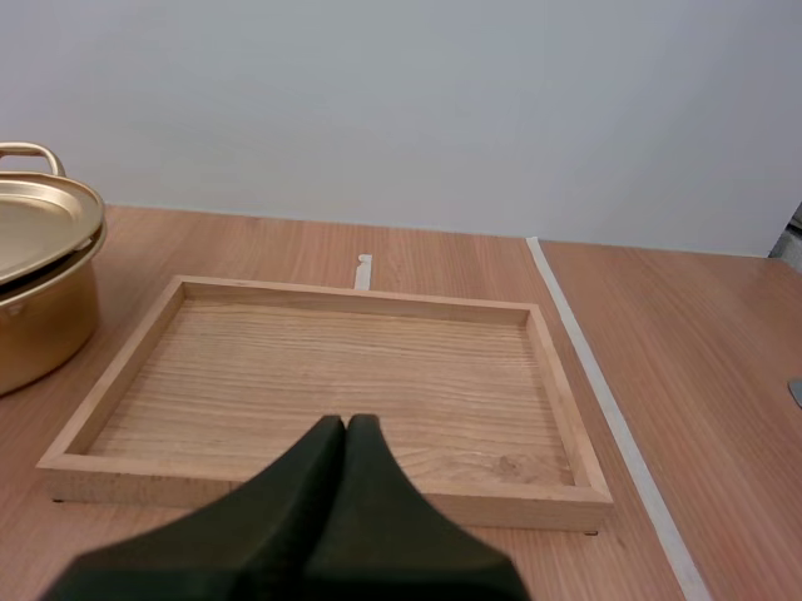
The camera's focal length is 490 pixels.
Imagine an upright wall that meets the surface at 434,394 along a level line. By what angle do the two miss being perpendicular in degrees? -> 1
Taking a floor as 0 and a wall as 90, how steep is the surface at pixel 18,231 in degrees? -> 8
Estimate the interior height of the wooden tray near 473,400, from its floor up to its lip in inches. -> 0.6
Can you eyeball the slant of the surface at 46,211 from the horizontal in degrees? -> 4
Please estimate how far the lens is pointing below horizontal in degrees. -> 35
